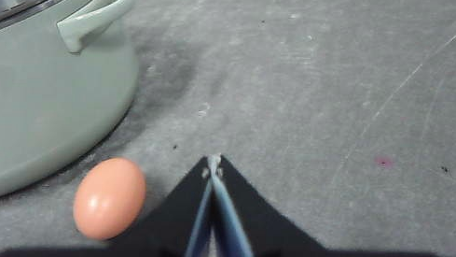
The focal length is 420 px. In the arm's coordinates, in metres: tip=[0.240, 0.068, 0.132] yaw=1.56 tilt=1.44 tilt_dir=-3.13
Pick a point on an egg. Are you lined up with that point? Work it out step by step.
Egg: pixel (108, 197)
Where the gripper would land if lowered vertically: below the picture
Error right in the picture: about -0.080 m
Error up in the picture: about 0.096 m
Picture right, in the arm's axes = (cos(yaw), sin(yaw)) = (cos(1.56), sin(1.56)) = (0.011, 1.000)
Picture up, in the arm's axes = (-sin(yaw), cos(yaw)) = (-1.000, 0.011)
Move = error right * picture right + error up * picture up = -0.080 * (0.011, 1.000) + 0.096 * (-1.000, 0.011) = (-0.097, -0.079) m
Target = tip + move = (0.240, 0.068) + (-0.097, -0.079) = (0.143, -0.011) m
Distance to move = sqrt((-0.097)^2 + (-0.079)^2) = 0.125 m
Lined up (within 0.02 m)? 0.125 >= 0.02, so no
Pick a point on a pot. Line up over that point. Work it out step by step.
Pot: pixel (11, 88)
Where the gripper would land if lowered vertically: below the picture
Error right in the picture: about -0.139 m
Error up in the picture: about 0.141 m
Picture right, in the arm's axes = (cos(yaw), sin(yaw)) = (cos(1.56), sin(1.56)) = (0.011, 1.000)
Picture up, in the arm's axes = (-sin(yaw), cos(yaw)) = (-1.000, 0.011)
Move = error right * picture right + error up * picture up = -0.139 * (0.011, 1.000) + 0.141 * (-1.000, 0.011) = (-0.143, -0.137) m
Target = tip + move = (0.240, 0.068) + (-0.143, -0.137) = (0.097, -0.069) m
Distance to move = sqrt((-0.143)^2 + (-0.137)^2) = 0.198 m
Lined up already (within 0.02 m)? 0.198 >= 0.02, so no
